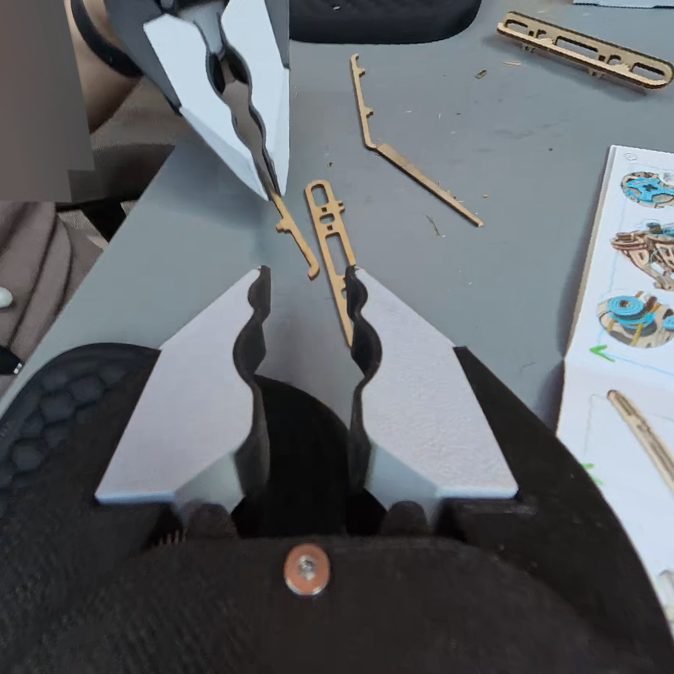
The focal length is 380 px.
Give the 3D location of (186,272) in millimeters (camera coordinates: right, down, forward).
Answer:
(-96, -42, 233)

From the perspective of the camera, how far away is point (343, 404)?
0.611 ft

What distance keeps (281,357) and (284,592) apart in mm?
152

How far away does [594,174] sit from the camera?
22.9cm

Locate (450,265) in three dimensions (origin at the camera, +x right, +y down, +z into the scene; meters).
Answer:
(0.061, -0.041, 0.213)

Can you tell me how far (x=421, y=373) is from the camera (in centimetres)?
8.9

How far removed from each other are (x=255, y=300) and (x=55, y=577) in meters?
0.079

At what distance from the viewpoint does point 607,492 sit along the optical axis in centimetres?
15.1

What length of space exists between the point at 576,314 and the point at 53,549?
0.674ft

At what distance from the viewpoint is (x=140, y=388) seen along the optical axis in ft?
0.268

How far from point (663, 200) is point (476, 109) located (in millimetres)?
130

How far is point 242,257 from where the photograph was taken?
0.764ft

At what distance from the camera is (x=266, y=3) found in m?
0.179

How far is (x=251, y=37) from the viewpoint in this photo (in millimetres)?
182

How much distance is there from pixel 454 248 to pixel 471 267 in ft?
0.052

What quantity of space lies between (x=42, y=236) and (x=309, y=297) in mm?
194

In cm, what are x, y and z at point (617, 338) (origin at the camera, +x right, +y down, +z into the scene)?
(12.2, -0.1, 17.8)

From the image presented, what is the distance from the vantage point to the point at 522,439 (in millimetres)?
76
